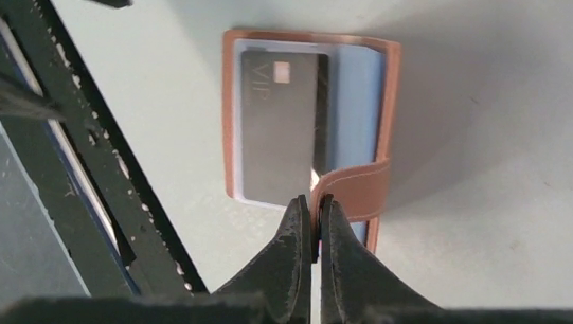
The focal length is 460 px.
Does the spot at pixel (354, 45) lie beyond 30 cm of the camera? No
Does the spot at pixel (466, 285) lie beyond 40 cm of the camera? No
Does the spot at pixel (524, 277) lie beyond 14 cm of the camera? Yes
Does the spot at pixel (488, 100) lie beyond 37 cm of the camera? No
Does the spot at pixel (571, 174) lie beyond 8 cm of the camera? Yes
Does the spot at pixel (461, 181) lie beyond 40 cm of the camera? No
